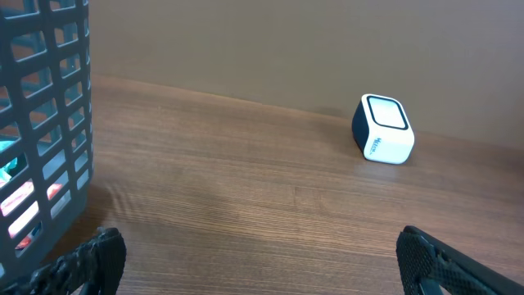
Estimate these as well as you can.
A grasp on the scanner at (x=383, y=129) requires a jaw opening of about 4.5 in.
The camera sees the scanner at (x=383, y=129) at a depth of 18.7 in.
